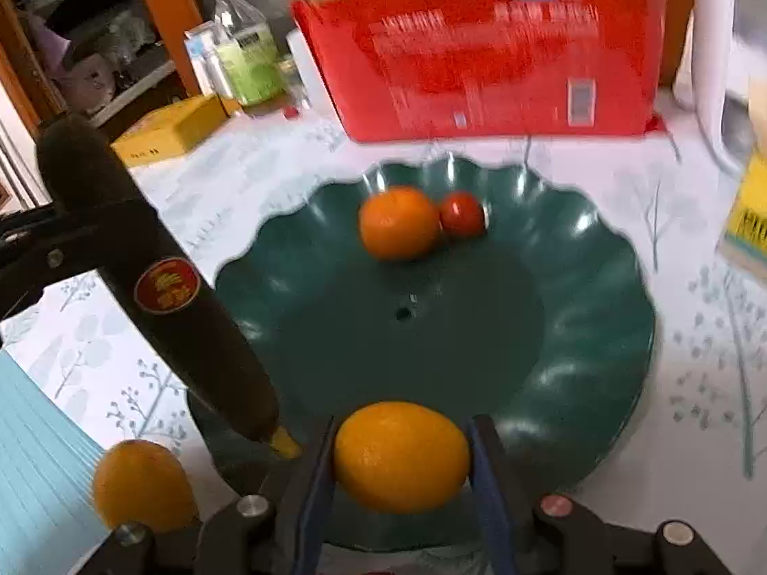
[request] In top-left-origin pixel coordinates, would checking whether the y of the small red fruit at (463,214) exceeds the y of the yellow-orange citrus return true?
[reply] no
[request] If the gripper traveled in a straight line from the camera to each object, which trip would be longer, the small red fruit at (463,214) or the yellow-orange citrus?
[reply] the small red fruit
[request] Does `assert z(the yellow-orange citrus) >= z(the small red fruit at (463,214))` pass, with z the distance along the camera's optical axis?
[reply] no
